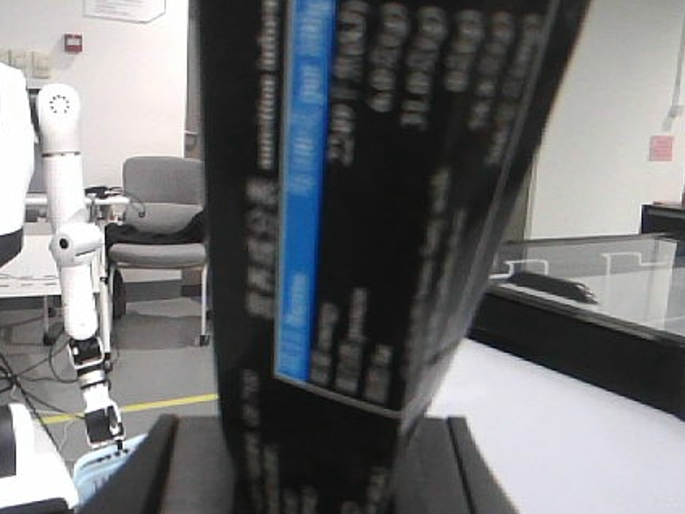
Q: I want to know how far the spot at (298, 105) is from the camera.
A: 6.2 centimetres
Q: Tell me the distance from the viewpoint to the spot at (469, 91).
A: 6.0 centimetres
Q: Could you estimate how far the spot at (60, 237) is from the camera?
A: 170.4 centimetres
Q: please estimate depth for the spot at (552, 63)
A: 6.2 centimetres
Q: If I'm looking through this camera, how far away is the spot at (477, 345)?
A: 122.8 centimetres
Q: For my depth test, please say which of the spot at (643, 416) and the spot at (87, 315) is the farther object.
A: The spot at (87, 315)
